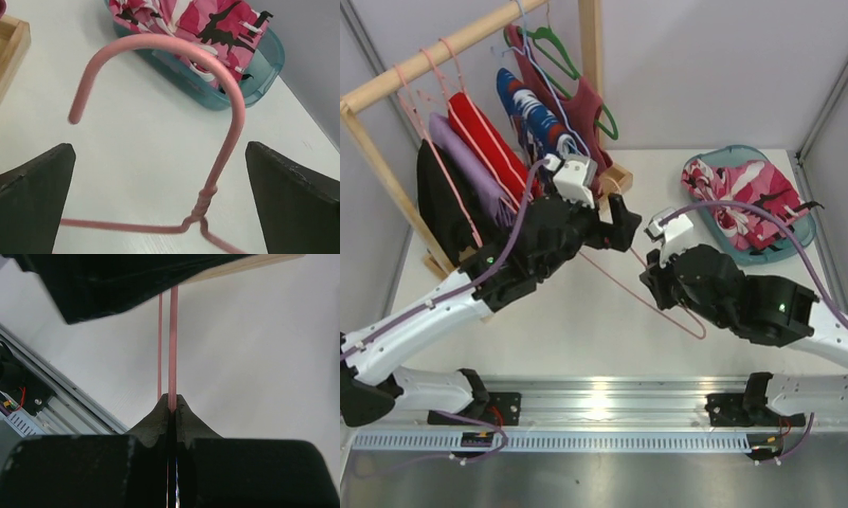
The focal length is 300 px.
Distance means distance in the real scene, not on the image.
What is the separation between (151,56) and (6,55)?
270mm

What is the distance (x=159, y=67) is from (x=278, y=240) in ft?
1.733

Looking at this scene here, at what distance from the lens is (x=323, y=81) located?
2.353ft

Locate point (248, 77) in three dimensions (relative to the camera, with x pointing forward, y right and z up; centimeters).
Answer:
(64.8, 16.7, 10.7)

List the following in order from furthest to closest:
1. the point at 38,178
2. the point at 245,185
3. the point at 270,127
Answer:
the point at 270,127 → the point at 245,185 → the point at 38,178

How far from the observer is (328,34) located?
66.6cm

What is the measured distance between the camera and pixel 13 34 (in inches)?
19.03

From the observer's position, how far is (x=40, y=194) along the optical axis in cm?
11.2

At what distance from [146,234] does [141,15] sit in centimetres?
36.5

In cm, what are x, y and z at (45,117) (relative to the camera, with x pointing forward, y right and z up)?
(49.6, -20.6, 1.6)

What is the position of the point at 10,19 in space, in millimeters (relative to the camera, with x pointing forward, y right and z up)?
(494, -269, 182)

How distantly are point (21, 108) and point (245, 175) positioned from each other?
0.410 meters

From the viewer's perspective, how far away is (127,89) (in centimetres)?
57.1

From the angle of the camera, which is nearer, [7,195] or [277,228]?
[7,195]

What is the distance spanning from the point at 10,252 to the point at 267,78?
0.572 m

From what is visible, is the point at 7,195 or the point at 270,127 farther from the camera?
the point at 270,127

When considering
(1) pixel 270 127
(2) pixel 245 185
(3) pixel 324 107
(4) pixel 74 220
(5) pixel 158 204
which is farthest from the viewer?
(3) pixel 324 107

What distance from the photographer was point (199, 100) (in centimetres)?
59.9

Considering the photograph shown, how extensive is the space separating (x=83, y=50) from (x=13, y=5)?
0.540 feet

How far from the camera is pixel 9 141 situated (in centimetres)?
46.1

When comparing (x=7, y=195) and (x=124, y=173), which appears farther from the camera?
(x=124, y=173)

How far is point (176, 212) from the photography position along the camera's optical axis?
0.498 metres

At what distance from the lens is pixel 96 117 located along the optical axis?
52.6cm
